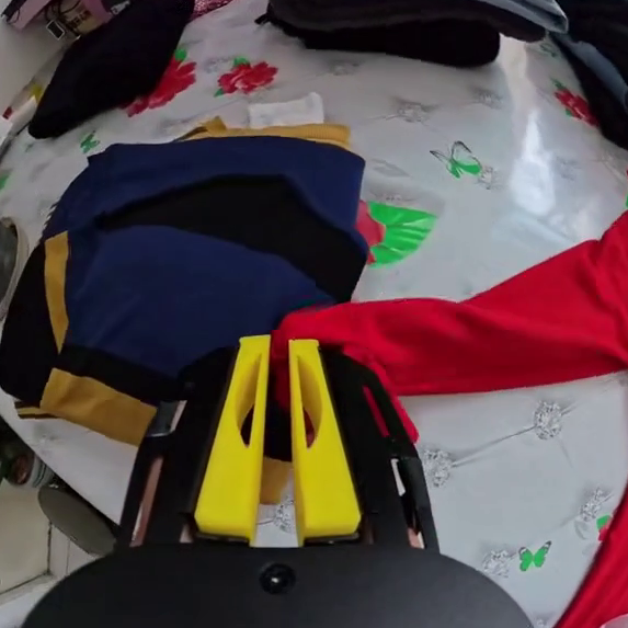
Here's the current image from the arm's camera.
Q1. In this image, which is closer: the surface at (x=146, y=225) or the surface at (x=349, y=509)?
A1. surface at (x=349, y=509)

Q2. How far away from the viewer does the surface at (x=175, y=578) sit? (in millimeters) Digits only.
A2. 39

Q3. Judging from the image, how far is the surface at (x=349, y=509) from the surface at (x=175, y=578)? (in millimeters) Digits only.
A3. 40

Q4. Does the surface at (x=237, y=288) fall at a range of less than 500 millimetres from the camera?
A4. yep

Q5. How do the surface at (x=226, y=96) and the surface at (x=65, y=237) compare, which is closer to the camera?
A5. surface at (x=65, y=237)

Q6. How far is the surface at (x=95, y=193) from the surface at (x=226, y=96)? (in millimeters) Digits only.
A6. 251

Q7. Tell me how far it is between the surface at (x=146, y=225) and the surface at (x=65, y=237). (in millimeters) Digits only.
A7. 97

Q8. Need depth of the surface at (x=95, y=193) from the camera. (in millimeters) Digits only.
A8. 236

